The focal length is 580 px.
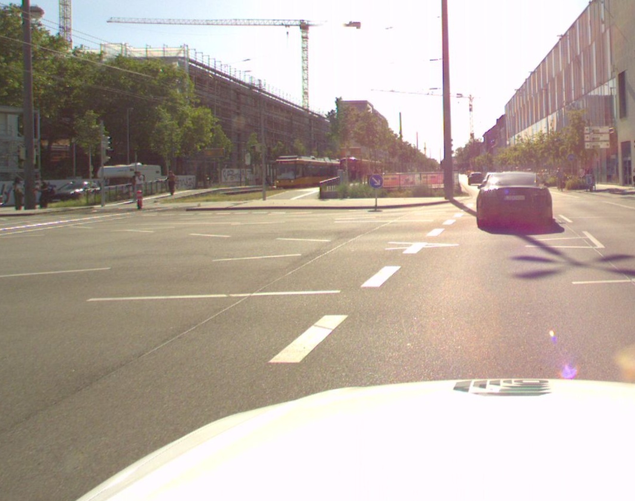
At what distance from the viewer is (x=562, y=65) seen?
207ft

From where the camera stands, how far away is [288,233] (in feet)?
50.7

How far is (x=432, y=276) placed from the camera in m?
8.19

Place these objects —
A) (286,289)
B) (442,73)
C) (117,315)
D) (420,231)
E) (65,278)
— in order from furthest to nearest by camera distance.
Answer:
(442,73), (420,231), (65,278), (286,289), (117,315)

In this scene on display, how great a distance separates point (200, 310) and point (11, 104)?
248ft

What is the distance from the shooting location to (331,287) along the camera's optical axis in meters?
7.87

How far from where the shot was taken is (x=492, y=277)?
25.3 feet

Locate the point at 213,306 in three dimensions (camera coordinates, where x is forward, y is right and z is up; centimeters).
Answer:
(749, -106, -60)

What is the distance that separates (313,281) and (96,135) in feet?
114

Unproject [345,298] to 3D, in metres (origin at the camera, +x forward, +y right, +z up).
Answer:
(7.18, 0.40, -0.55)

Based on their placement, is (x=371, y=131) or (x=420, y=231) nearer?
(x=420, y=231)

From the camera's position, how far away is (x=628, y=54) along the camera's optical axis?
37.7m

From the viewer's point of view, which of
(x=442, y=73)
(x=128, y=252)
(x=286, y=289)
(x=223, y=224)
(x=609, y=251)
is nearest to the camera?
(x=286, y=289)

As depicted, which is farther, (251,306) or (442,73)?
(442,73)

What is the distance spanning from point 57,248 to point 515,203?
9.81 meters

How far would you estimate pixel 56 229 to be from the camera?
806 inches

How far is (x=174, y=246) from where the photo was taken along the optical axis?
13.8m

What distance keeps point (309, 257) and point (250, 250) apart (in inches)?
73.1

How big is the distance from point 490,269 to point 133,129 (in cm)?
7514

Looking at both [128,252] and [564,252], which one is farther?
[128,252]

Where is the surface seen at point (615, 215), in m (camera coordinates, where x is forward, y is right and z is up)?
(16.25, 9.09, 0.88)

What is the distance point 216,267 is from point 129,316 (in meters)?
3.07

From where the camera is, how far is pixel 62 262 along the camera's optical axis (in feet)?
39.2
